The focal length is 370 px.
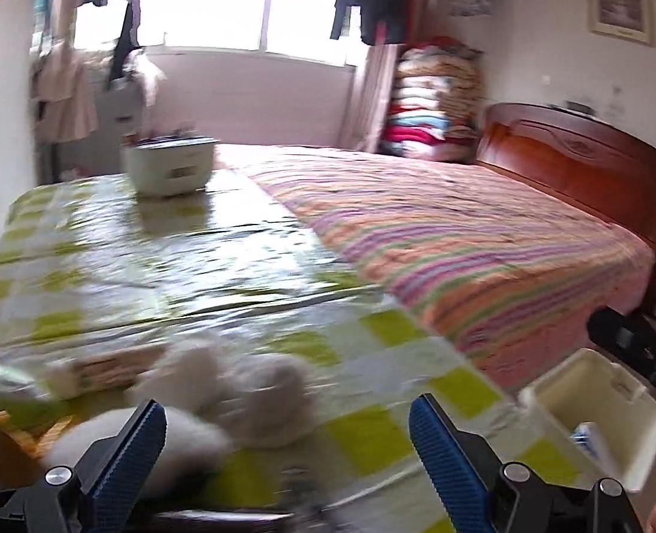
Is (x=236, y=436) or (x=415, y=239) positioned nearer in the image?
(x=236, y=436)

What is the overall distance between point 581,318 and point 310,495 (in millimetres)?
986

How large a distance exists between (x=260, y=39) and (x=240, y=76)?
36.1 centimetres

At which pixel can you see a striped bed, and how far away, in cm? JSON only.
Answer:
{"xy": [466, 243], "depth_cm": 67.7}

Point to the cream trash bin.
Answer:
(603, 415)

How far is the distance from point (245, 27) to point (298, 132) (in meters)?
0.988

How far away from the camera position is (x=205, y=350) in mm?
252

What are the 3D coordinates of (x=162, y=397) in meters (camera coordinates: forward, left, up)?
(0.226, 0.115, -0.091)

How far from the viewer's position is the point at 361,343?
14.04 inches

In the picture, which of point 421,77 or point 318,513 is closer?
point 318,513

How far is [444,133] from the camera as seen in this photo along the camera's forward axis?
8.232ft

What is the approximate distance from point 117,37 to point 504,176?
2505 millimetres

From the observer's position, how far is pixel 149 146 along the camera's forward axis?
2.170 feet

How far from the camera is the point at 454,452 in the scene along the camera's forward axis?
83 millimetres

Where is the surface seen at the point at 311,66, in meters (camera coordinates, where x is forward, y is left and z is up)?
(2.710, 0.098, 1.652)

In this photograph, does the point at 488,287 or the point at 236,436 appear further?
the point at 488,287

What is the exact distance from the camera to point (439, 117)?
2.494m

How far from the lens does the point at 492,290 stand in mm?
535

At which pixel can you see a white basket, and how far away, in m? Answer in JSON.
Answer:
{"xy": [168, 165], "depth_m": 0.673}

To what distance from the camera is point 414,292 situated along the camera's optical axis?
1.663 feet

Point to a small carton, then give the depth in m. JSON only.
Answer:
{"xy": [108, 370], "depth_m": 0.231}

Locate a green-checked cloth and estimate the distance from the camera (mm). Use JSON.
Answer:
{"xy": [144, 266], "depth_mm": 435}
